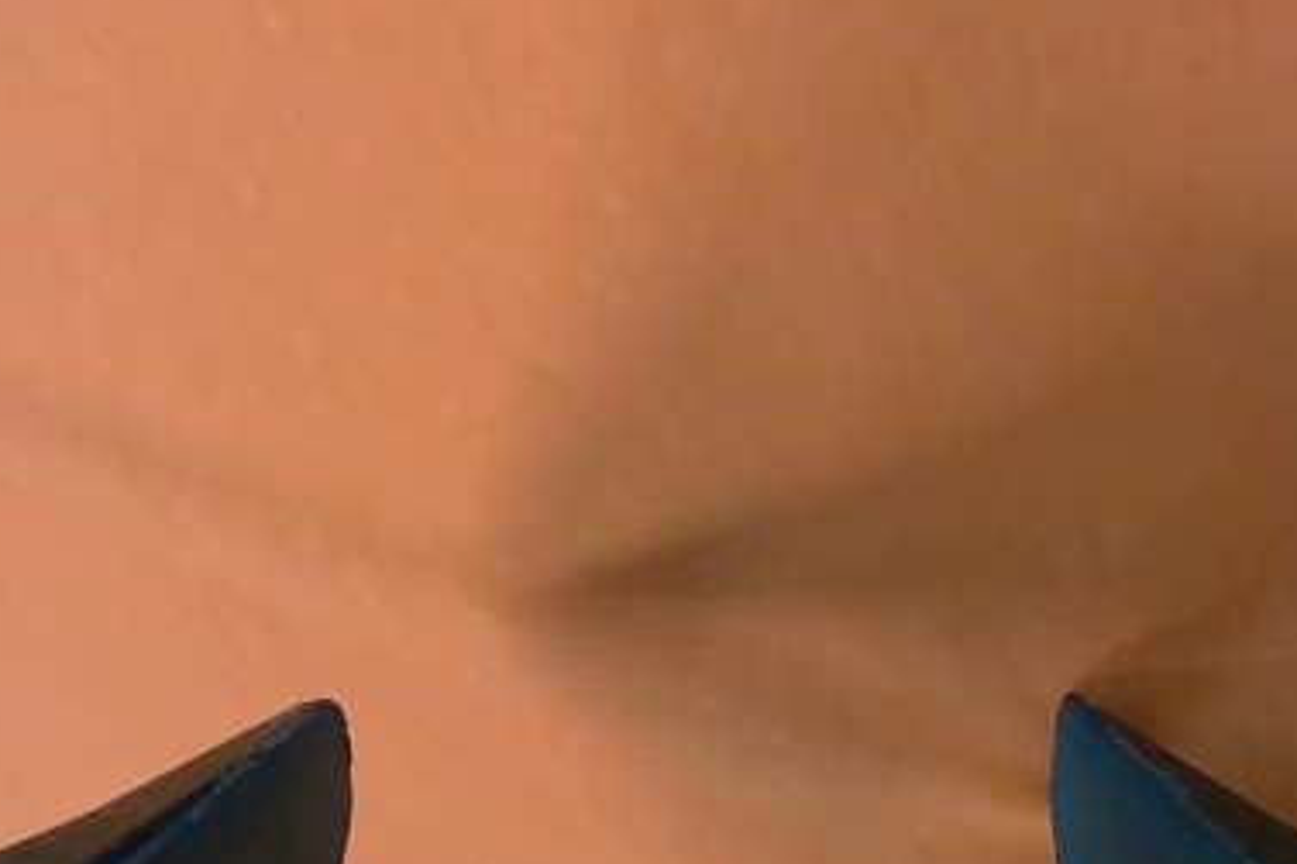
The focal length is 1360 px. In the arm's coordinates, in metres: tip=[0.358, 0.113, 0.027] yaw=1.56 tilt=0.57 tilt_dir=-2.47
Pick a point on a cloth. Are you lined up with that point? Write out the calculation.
Cloth: at (696, 283)
Spot straight below the gripper: (749, 674)
Offset right in the picture ≈ -0.005 m
Offset up in the picture ≈ 0.046 m
Picture right, in the arm's axes = (cos(yaw), sin(yaw)) = (cos(1.56), sin(1.56)) = (0.011, 1.000)
Picture up, in the arm's axes = (-sin(yaw), cos(yaw)) = (-1.000, 0.011)
Move = offset right · picture right + offset up · picture up = -0.005 · (0.011, 1.000) + 0.046 · (-1.000, 0.011) = (-0.046, -0.004) m
New position = tip + move = (0.358, 0.113) + (-0.046, -0.004) = (0.312, 0.109) m
Distance to move = √((-0.046)² + (-0.004)²) = 0.046 m
Lined up (within 0.02 m)? 0.046 ≥ 0.02, so no
